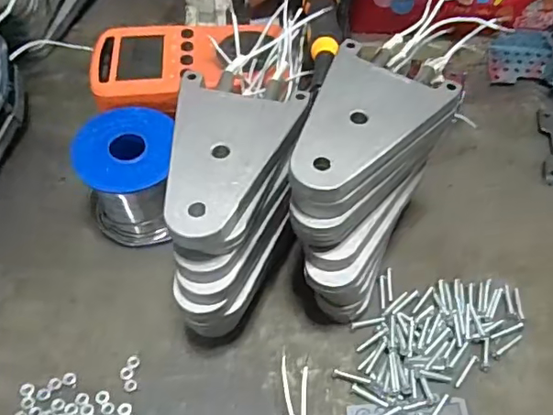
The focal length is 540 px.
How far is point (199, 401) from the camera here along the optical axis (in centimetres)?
29.6

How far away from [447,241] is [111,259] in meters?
0.219

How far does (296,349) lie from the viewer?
313mm

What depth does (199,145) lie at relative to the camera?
0.268 meters

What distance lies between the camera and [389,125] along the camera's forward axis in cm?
25.9

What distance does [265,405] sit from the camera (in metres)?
0.293

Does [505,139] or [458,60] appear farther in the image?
[458,60]

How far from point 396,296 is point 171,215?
15.8cm

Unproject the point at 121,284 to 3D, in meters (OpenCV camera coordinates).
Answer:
(-0.094, 0.047, 0.336)

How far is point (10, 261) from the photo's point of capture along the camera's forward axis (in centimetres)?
34.8

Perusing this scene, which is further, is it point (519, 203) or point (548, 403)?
point (519, 203)

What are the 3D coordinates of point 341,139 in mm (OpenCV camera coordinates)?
(31, -32, 254)

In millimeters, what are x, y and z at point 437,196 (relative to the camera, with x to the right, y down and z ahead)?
(116, -8, 377)

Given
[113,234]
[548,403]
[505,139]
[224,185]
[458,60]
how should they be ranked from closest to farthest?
[224,185], [548,403], [113,234], [505,139], [458,60]

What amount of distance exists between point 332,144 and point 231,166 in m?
0.049

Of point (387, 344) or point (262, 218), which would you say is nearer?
point (262, 218)

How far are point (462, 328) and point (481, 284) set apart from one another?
0.036 meters

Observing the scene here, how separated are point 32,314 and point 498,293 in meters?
0.284

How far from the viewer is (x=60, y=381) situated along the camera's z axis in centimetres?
30.1

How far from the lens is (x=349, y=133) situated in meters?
0.256

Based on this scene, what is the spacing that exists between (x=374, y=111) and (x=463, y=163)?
6.19 inches

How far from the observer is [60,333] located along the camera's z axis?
1.047ft

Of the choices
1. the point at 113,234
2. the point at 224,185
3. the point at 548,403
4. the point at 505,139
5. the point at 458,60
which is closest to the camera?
the point at 224,185
